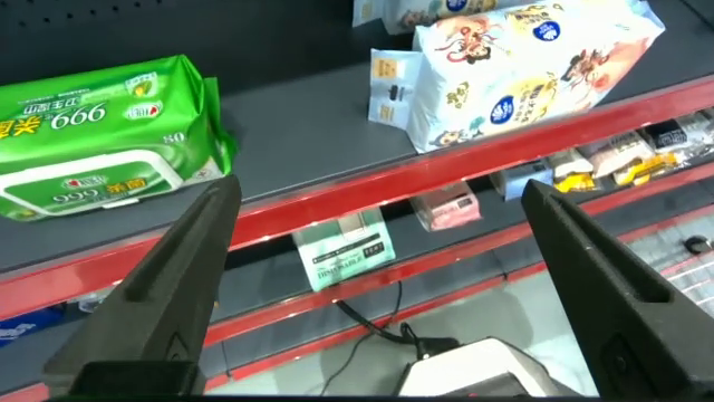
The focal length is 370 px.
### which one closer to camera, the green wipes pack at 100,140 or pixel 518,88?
The green wipes pack at 100,140

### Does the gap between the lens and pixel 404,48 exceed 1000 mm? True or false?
False

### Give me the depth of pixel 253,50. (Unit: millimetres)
Around 445 mm

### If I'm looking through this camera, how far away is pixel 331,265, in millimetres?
Around 715 mm

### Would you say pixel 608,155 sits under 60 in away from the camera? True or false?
True

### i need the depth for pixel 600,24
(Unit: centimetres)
Around 32 cm

